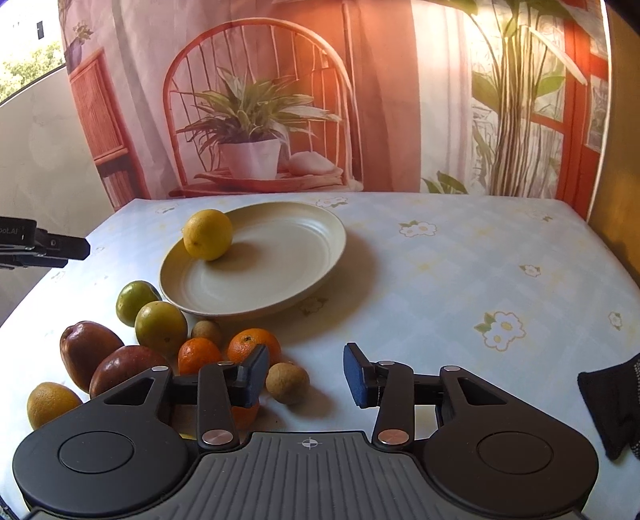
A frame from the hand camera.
The small brown fruit @ 287,383 has a depth from the camera of 0.17 m.
From the lens, the spot at pixel 95,281 is about 0.37 m away.
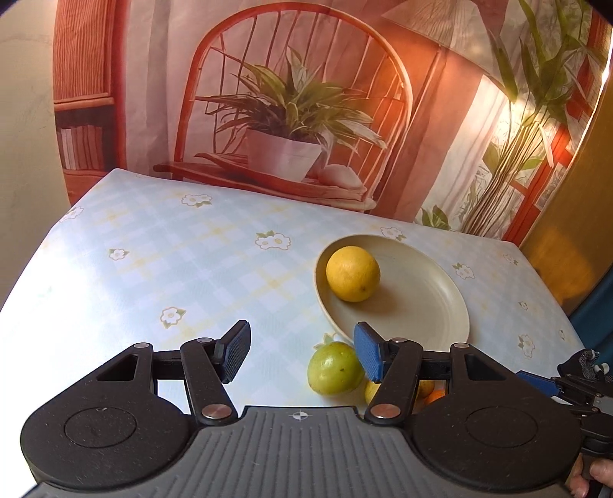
The spot at pixel 310,330 has a depth from the camera of 0.26 m.
From the lens, the plate @ 429,306 is about 0.31 m away.
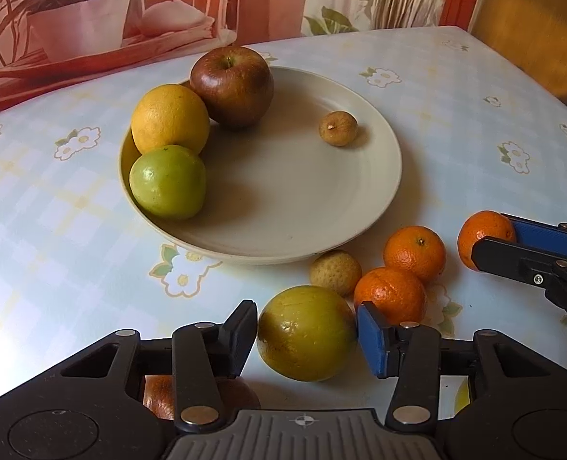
The yellow-green fruit @ 306,333 has a depth from the camera of 0.13 m.
From the lens, the cream plate @ 313,226 is about 0.21 m away.
